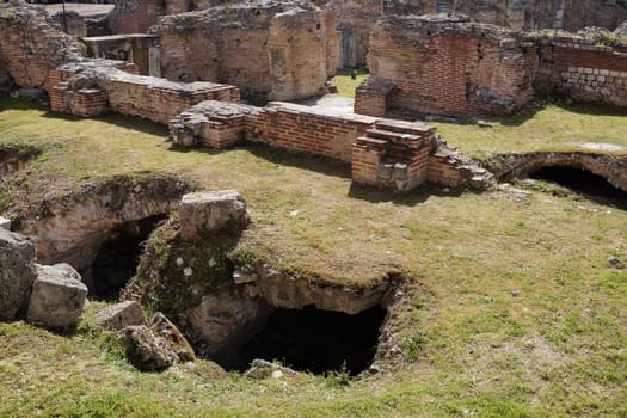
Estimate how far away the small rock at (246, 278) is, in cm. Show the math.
Edges: (232, 275), (257, 280)
Real size ≈ 28.0 cm
Apparent size = √((257 - 232)² + (280 - 275)²) = 25 px
Focal length ≈ 640 px
Distance from the camera = focal length × real size / apparent size = 640 × 28.0 / 25 = 716.8 cm
